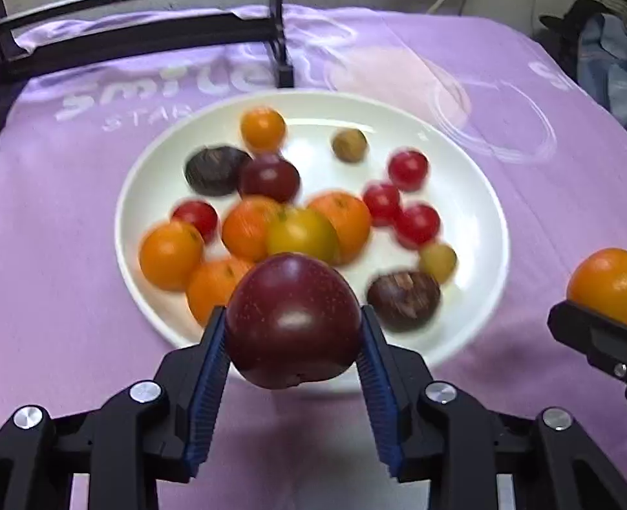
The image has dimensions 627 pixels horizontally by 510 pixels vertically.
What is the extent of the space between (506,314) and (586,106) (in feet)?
1.256

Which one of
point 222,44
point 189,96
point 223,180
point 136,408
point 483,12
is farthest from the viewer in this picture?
point 483,12

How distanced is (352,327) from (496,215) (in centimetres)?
19.2

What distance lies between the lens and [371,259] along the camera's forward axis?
258 mm

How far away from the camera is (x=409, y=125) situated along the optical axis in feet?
1.031

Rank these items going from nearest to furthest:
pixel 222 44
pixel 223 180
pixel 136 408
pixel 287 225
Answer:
1. pixel 136 408
2. pixel 287 225
3. pixel 223 180
4. pixel 222 44

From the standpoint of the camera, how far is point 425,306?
209 mm

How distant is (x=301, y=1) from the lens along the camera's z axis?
0.926m

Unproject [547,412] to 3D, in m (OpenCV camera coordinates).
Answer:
(0.051, 0.035, 0.070)

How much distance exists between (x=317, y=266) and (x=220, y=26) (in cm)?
38.7

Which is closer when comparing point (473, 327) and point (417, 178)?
point (473, 327)

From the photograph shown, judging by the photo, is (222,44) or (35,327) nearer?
(35,327)

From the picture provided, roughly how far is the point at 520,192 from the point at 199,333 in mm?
283

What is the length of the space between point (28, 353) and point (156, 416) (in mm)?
189

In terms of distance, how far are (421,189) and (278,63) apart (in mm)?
210

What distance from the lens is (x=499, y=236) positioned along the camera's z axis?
241 mm

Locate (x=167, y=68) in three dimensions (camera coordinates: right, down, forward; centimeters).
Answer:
(-16.6, -21.1, 39.6)

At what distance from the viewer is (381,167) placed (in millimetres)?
310

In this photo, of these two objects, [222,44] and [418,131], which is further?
[222,44]

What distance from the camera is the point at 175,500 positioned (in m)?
0.163

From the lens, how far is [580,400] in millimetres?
206

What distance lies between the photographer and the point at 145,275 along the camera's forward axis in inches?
8.10

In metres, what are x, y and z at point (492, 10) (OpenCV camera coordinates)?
(0.586, -0.757, 0.999)
